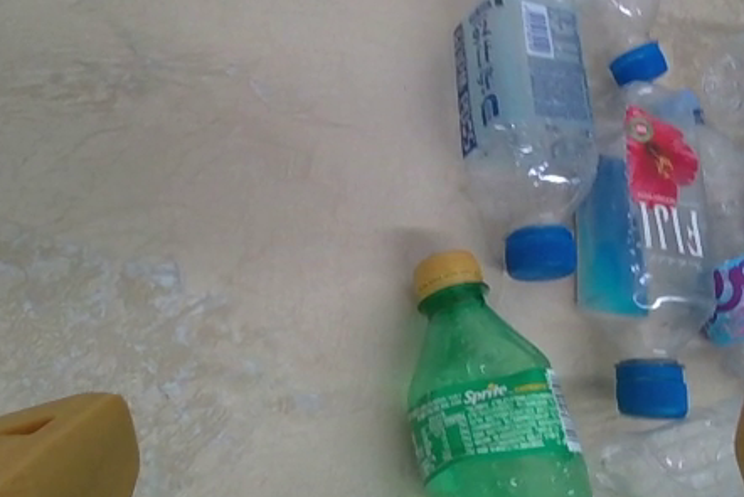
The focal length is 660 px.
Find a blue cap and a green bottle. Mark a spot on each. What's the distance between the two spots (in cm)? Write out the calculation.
Blue cap: pixel (541, 253), depth ≈ 29.7 cm
Green bottle: pixel (500, 460), depth ≈ 23.1 cm
Gap across the image ≈ 7.0 cm
Depth gap = 29.7 - 23.1 = 6.6 cm
Total distance = sqrt(gap across the image^2 + depth gap^2) = sqrt(7.0^2 + 6.6^2) = 9.6 cm
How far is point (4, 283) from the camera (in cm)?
24.8
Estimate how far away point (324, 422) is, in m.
0.268
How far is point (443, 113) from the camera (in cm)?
35.4
